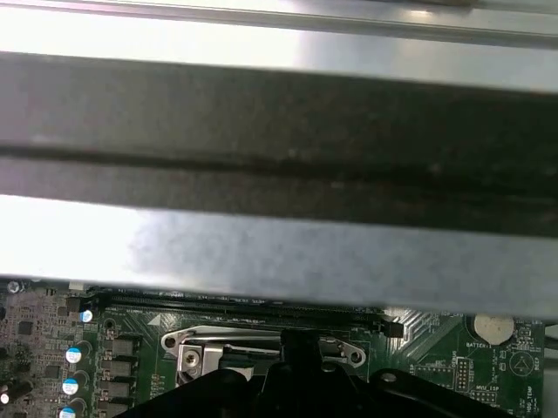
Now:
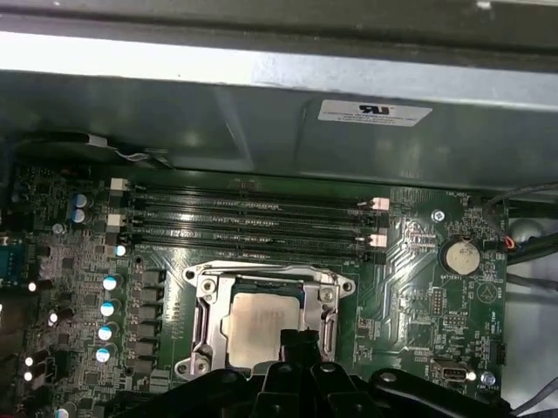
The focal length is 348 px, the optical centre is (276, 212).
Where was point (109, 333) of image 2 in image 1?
[73, 414]
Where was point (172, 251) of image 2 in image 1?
[148, 314]
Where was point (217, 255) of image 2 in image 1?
[202, 319]
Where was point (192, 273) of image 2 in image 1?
[172, 341]
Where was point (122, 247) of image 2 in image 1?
[89, 312]
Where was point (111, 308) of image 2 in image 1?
[75, 386]
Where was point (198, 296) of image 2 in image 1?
[179, 370]
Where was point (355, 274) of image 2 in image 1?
[365, 342]
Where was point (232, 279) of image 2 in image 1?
[219, 351]
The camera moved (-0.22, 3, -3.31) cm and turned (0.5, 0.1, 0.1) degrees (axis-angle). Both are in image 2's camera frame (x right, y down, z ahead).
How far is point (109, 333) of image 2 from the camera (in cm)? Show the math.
In image 1: (73, 414)
Lens distortion: small
Corrected for the turn = (73, 414) rotated by (-0.5, -0.1, -0.1) degrees = (71, 419)
Shift in y = 419 - 333 = 86 px
Pixels from centre = 419 - 212 = 207 px
Depth = (focal length × move down - pixels from centre × move ahead) / shift = (348 × 3 - 207 × (-3.31)) / 86 = (1044 - (-685.17)) / 86 = 1729.17 / 86 = 20.1 cm
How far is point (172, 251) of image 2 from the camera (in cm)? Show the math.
In image 1: (148, 314)
Lens distortion: small
Corrected for the turn = (148, 314) rotated by (-0.5, -0.1, -0.1) degrees = (147, 318)
Shift in y = 318 - 251 = 67 px
Pixels from centre = 318 - 212 = 106 px
Depth = (focal length × move down - pixels from centre × move ahead) / shift = (348 × 3 - 106 × (-3.31)) / 67 = (1044 - (-350.86)) / 67 = 1394.86 / 67 = 20.8 cm
